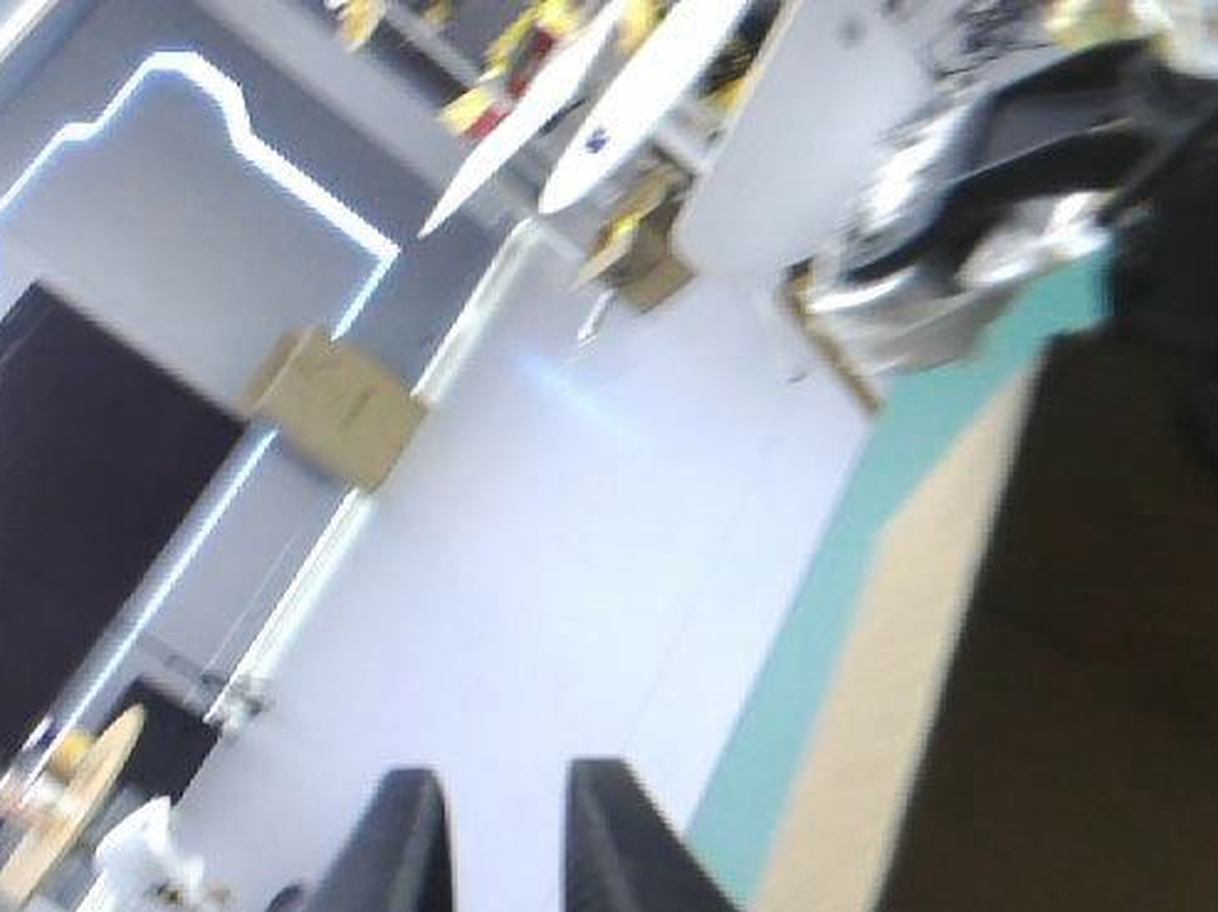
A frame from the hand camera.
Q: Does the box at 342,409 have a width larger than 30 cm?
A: yes
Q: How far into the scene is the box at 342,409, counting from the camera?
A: about 456.9 cm
